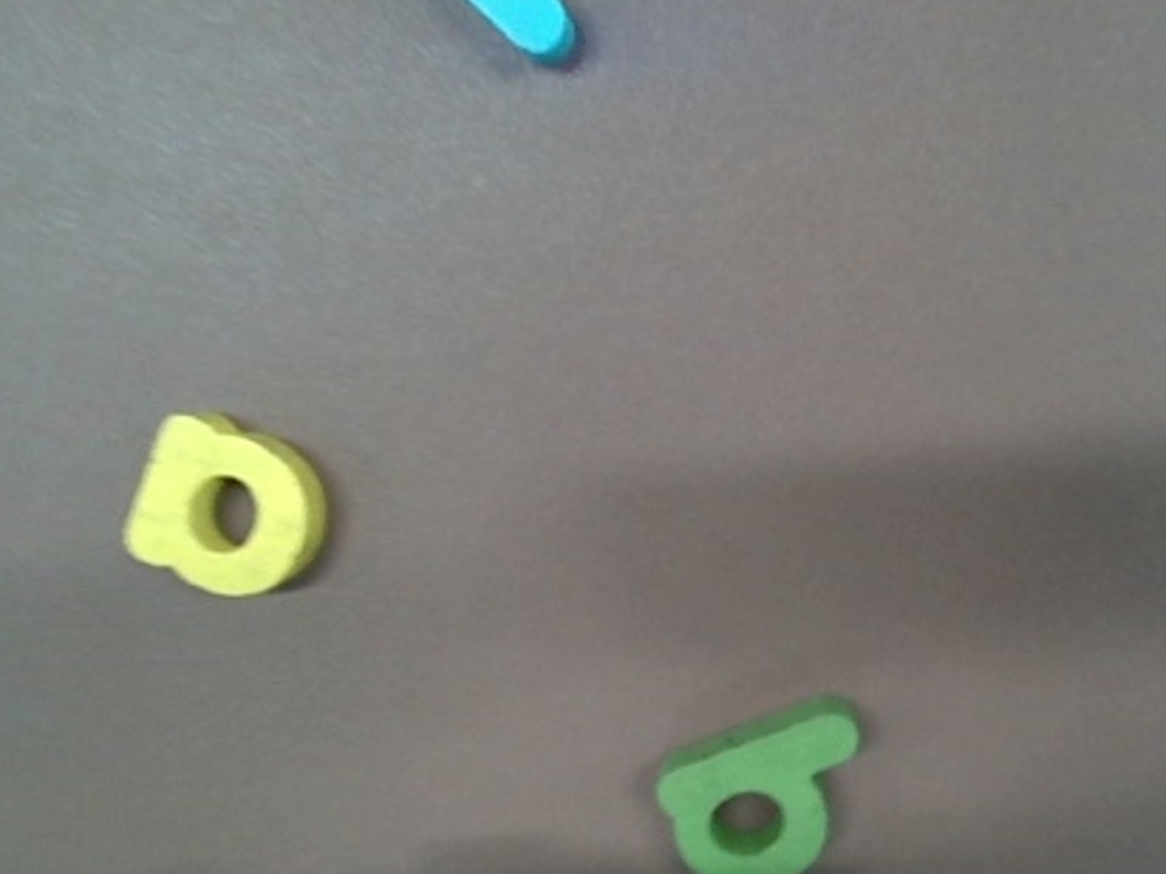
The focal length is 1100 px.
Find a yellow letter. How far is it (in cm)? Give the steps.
Location: (202, 453)
Endpoints: (144, 474), (319, 547)
Span in pixels = √((319 - 144)² + (547 - 474)²) = 190 px
True span ≈ 2.7 cm
Depth = focal length × true span / span in pixels = 1100 × 2.7 / 190 = 15.6 cm
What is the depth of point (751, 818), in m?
0.176
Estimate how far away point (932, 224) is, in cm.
15.9
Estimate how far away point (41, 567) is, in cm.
17.1
